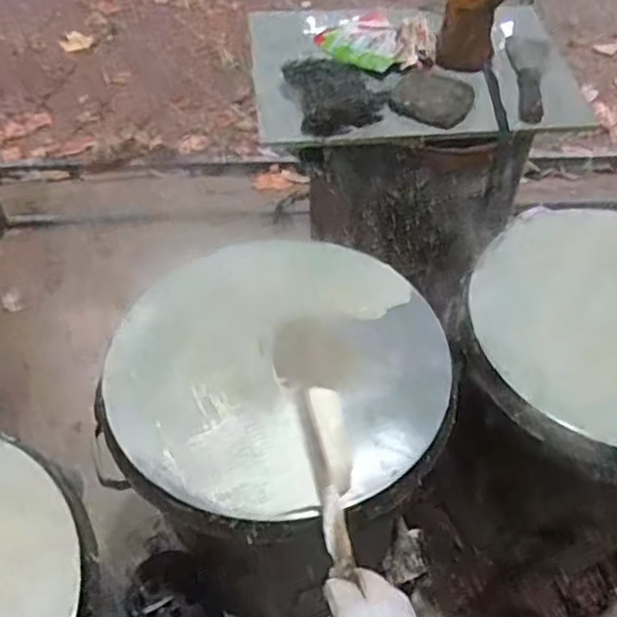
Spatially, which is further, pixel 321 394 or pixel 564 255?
pixel 564 255

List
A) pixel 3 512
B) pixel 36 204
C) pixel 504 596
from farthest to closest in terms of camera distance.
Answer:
1. pixel 36 204
2. pixel 504 596
3. pixel 3 512

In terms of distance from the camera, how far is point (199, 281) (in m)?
0.790

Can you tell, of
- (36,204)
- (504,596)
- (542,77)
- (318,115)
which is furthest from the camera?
(36,204)

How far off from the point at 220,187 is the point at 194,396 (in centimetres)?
173.1

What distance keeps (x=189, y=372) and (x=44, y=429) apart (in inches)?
42.50

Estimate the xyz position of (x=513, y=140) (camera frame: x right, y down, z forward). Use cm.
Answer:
(29.3, -23.9, 91.1)

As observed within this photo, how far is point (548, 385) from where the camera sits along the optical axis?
0.737 m

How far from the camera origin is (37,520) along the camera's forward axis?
626 mm

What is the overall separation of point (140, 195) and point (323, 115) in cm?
156.8

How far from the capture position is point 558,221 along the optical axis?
2.891 feet

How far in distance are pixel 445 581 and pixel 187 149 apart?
1792mm

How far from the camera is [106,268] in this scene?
6.815 ft

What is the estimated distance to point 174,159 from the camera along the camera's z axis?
2.433 meters

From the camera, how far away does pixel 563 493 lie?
0.852 m

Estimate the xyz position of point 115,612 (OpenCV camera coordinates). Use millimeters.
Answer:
(-225, 357, 761)

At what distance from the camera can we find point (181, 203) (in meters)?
2.305

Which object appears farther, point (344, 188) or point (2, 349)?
point (2, 349)

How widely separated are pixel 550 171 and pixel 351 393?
188.8 centimetres

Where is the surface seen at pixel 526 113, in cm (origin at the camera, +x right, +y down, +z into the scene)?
(31.4, -27.9, 91.8)

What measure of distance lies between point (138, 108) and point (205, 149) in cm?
44.5

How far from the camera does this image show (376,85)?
0.954 meters

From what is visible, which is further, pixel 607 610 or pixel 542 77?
pixel 607 610
